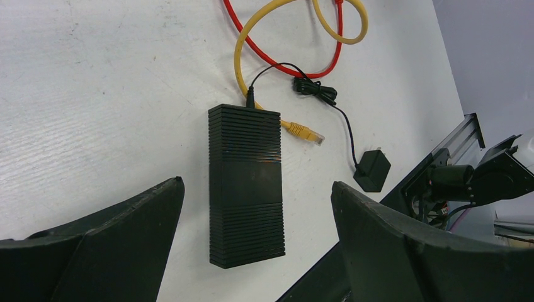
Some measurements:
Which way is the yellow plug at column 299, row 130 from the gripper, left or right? Easy: right.
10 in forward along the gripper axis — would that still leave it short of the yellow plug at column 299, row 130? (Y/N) N
